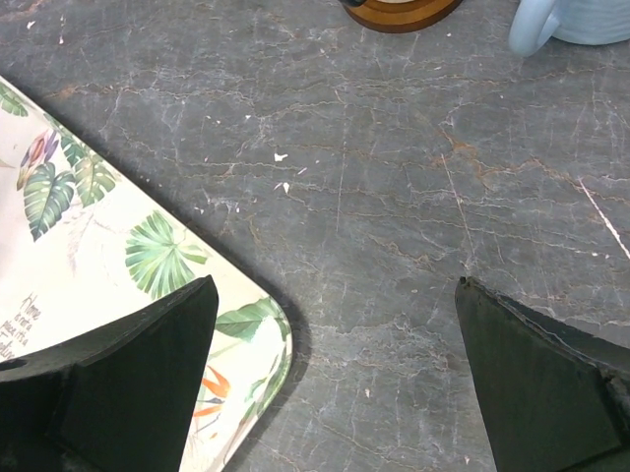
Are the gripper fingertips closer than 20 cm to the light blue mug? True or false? false
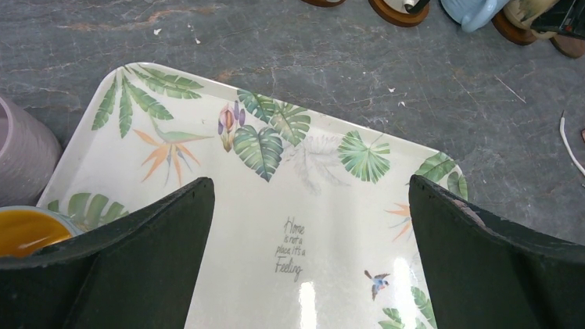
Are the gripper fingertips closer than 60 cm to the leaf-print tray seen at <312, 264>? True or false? true
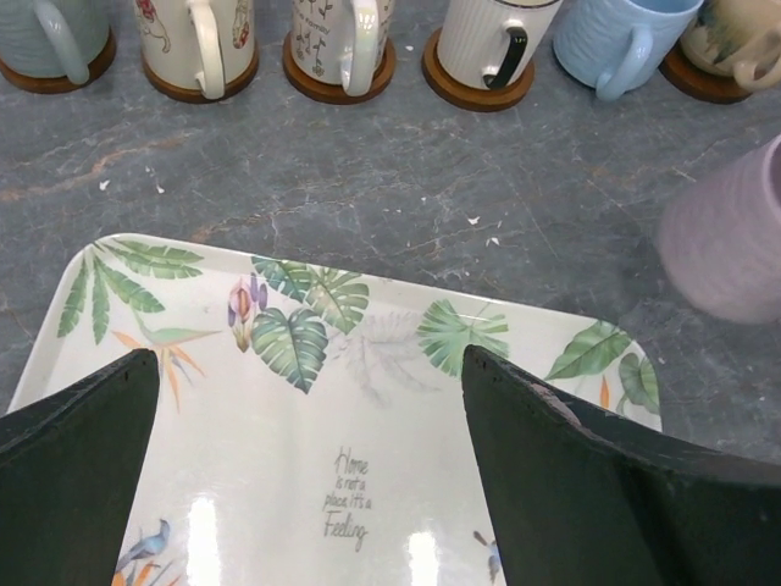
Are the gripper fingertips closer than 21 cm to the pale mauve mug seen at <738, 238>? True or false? false
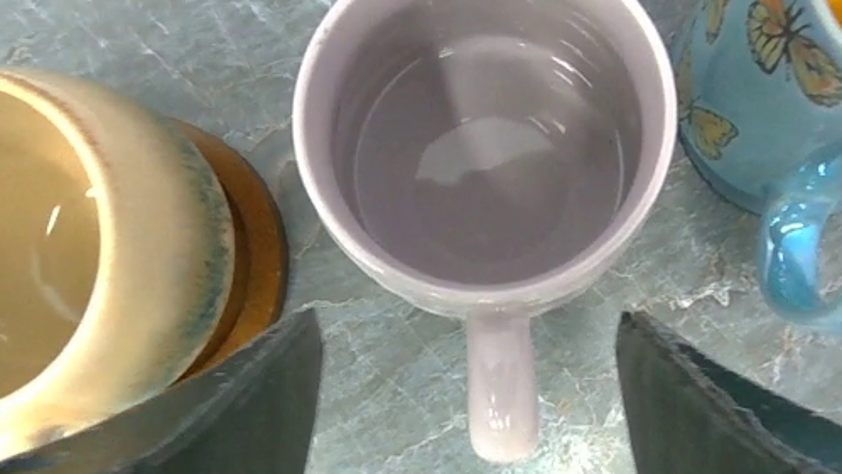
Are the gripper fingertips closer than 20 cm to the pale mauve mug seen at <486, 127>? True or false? true
